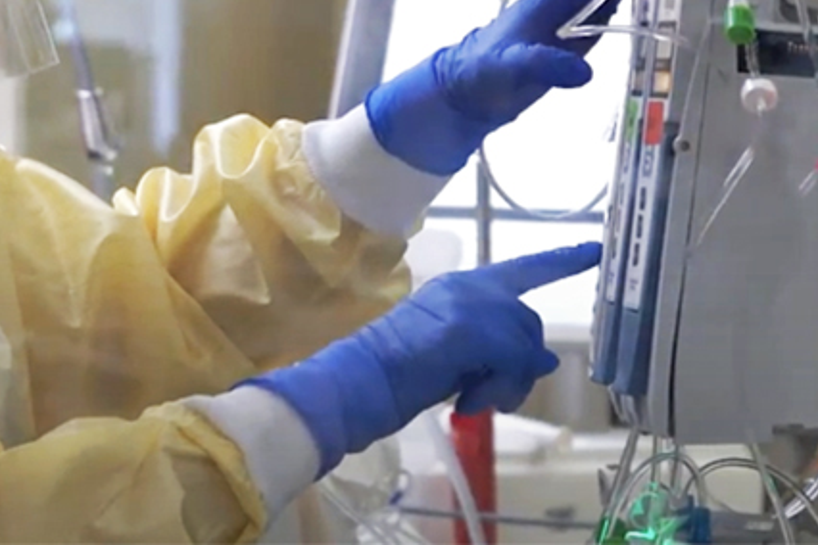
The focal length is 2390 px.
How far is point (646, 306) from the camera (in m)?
1.23
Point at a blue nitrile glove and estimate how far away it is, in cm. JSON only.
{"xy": [431, 355], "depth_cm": 126.5}
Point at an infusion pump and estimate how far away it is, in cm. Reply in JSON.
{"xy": [780, 221], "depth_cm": 123.7}
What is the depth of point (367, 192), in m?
1.42
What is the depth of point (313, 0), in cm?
196.8
